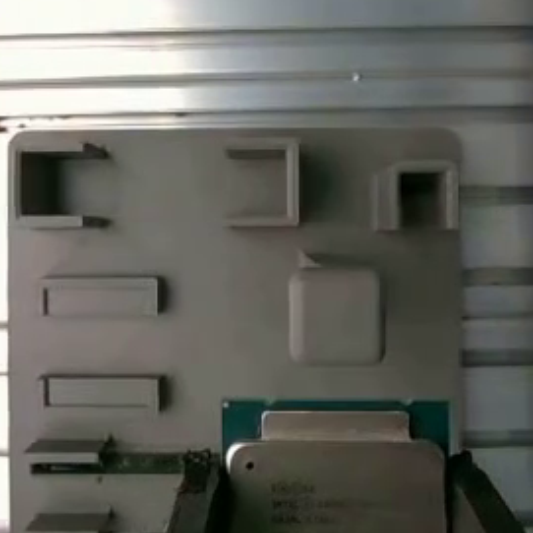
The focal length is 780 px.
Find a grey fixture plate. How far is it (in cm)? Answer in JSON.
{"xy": [146, 225], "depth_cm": 37.5}
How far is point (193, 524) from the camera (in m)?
0.129
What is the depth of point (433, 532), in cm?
14.8
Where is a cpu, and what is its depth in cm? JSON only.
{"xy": [335, 530], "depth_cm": 14.9}
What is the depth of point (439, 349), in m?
0.375
